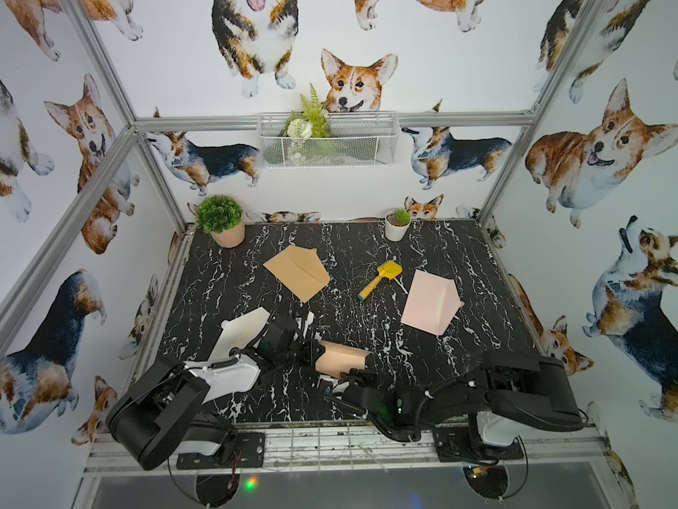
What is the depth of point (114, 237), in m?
0.85
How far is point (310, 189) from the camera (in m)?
1.17
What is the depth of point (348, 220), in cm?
127.8
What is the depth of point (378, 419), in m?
0.63
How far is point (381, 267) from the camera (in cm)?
108.3
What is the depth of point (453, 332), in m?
0.95
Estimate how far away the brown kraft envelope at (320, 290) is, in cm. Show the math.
Actual size ≈ 10.7 cm
Opposite edges: (309, 301), (331, 278)
Size in the image = √((331 − 309)² + (301 − 278)²) = 32 px
Focal length ≈ 320 px
Depth = focal length × actual size ÷ size in the image = 320 × 10.7 ÷ 32 = 107.0 cm
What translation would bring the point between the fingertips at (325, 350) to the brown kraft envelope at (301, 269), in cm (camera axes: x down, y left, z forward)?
-21.2, 7.7, 21.4
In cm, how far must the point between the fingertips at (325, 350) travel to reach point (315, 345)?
10.3
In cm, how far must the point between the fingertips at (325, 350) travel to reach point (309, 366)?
11.0
